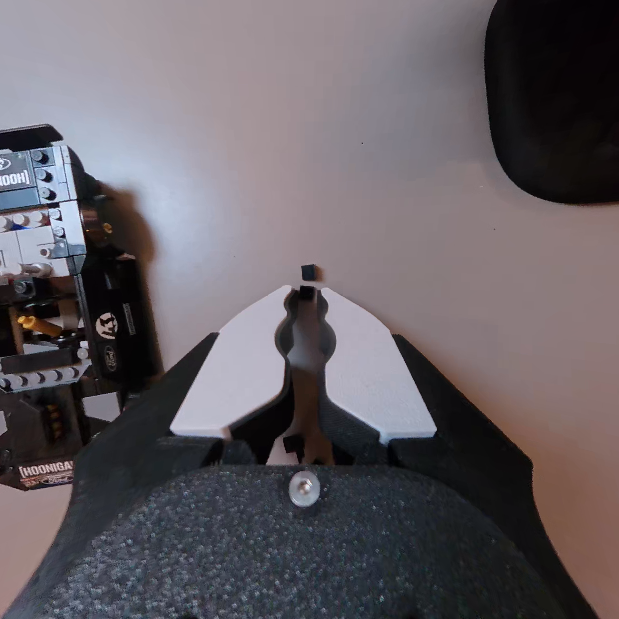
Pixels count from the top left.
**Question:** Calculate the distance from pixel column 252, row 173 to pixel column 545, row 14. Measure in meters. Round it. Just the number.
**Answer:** 0.16

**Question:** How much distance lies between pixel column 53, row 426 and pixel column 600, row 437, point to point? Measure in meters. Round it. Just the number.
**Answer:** 0.29

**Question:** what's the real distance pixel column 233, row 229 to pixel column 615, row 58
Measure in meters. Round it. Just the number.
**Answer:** 0.20

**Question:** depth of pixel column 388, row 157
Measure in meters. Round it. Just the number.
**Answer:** 0.14

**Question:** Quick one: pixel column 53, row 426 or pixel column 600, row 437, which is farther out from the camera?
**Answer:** pixel column 600, row 437

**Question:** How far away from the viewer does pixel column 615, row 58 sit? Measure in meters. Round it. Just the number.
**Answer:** 0.12

